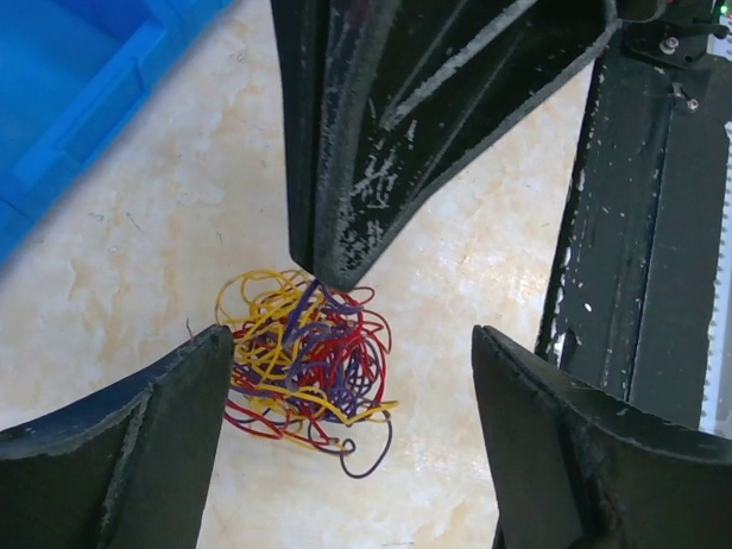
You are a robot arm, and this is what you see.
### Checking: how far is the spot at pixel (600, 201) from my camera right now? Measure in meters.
~0.393 m

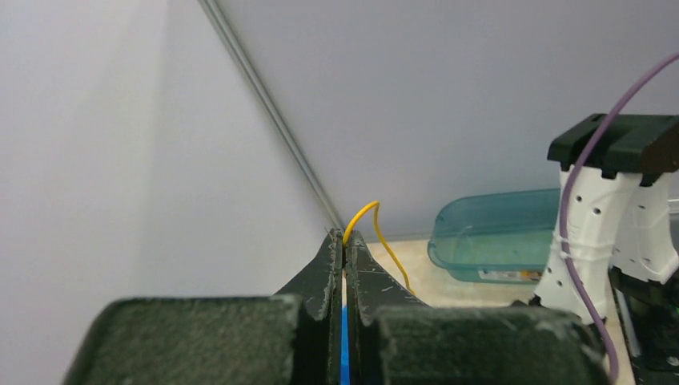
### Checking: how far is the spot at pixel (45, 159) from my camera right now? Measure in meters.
~0.543 m

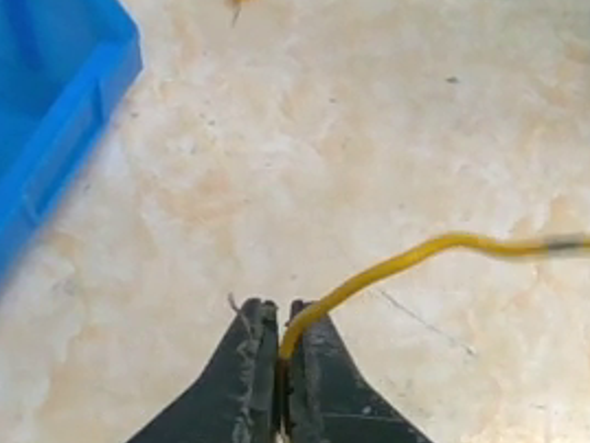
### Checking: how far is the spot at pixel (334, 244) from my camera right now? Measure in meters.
~0.491 m

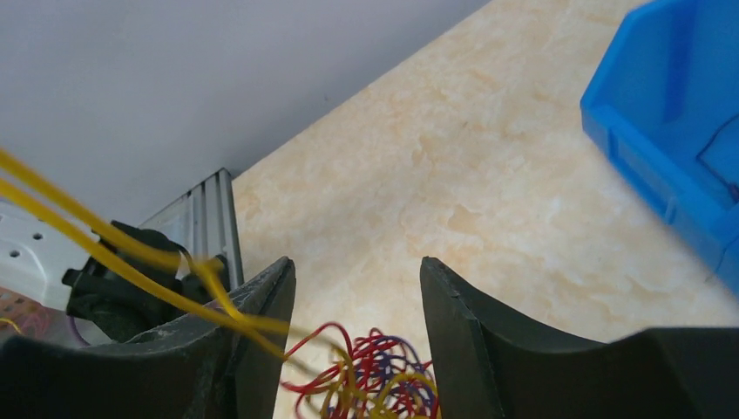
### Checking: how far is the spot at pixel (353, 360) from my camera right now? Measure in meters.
~0.318 m

